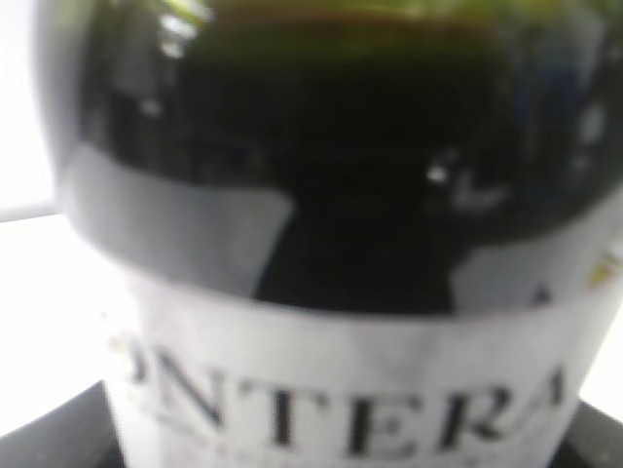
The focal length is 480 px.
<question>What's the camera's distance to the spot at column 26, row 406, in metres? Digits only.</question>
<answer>0.185</answer>
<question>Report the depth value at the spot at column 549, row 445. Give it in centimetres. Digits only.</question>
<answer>6.6</answer>
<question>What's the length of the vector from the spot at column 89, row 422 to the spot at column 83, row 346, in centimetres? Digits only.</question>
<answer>15.9</answer>
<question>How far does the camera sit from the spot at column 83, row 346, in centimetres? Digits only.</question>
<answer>21.3</answer>
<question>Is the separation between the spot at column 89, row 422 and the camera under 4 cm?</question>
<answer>No.</answer>
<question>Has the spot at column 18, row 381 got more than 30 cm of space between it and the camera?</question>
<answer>No.</answer>
